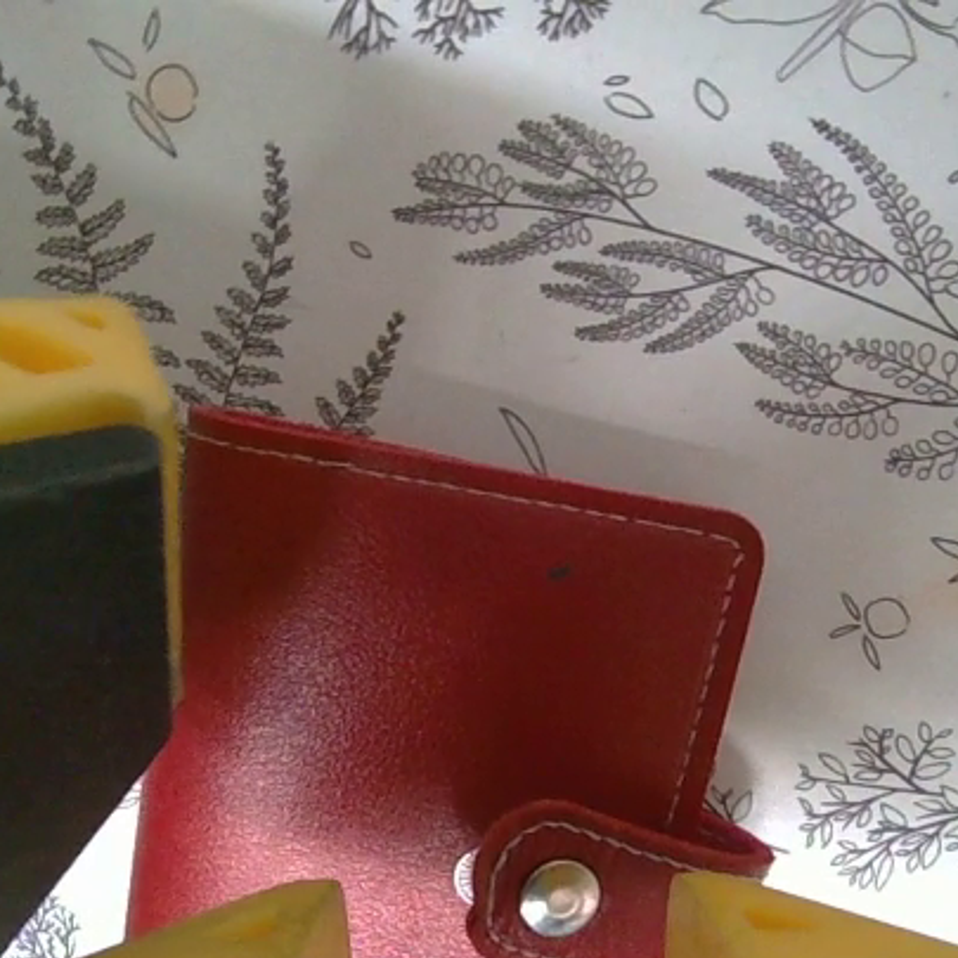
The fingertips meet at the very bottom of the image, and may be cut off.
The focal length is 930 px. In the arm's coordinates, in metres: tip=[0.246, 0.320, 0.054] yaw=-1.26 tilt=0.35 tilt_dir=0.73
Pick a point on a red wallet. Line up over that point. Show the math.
Red wallet: pixel (460, 672)
Where the gripper would land: (526, 852)
Error right in the image: about -0.009 m
Error up in the image: about 0.020 m
Image right, in the arm's axes = (cos(yaw), sin(yaw)) = (cos(-1.26), sin(-1.26)) = (0.306, -0.952)
Image up, in the arm's axes = (-sin(yaw), cos(yaw)) = (0.952, 0.306)
Move = error right * image right + error up * image up = -0.009 * (0.306, -0.952) + 0.020 * (0.952, 0.306) = (0.016, 0.015) m
Target = tip + move = (0.246, 0.320) + (0.016, 0.015) = (0.262, 0.335) m
Length of the move = sqrt(0.016^2 + 0.015^2) = 0.022 m
Already lined up (within 0.02 m)? 0.022 >= 0.02, so no
